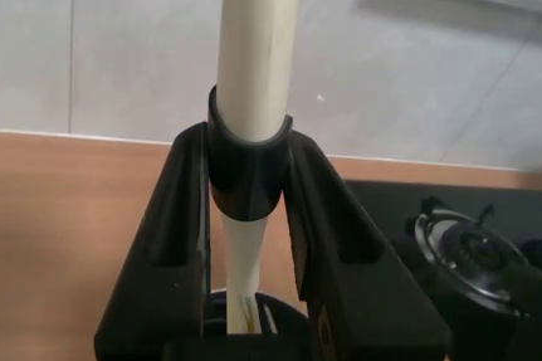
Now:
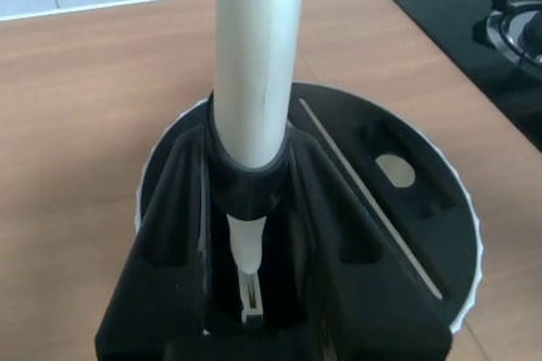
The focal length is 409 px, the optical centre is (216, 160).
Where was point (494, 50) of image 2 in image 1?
[417, 246]
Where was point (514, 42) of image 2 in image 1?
[434, 245]
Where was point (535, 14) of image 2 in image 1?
[452, 224]
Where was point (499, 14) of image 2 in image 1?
[426, 217]
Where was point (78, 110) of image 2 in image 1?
[69, 235]
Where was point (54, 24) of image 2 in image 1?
[63, 147]
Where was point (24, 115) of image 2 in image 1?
[20, 230]
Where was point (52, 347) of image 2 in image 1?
out of view
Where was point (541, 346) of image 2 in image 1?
out of view
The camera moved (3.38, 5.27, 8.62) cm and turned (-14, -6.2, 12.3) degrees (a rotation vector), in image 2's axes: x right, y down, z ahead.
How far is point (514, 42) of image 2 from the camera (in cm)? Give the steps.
Same point in image 1: (434, 245)
Lens distortion: too large to triangulate
Estimated depth ≈ 52.5 cm
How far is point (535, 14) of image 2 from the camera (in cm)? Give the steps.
Same point in image 1: (452, 224)
Lens distortion: too large to triangulate
Estimated depth ≈ 54.4 cm
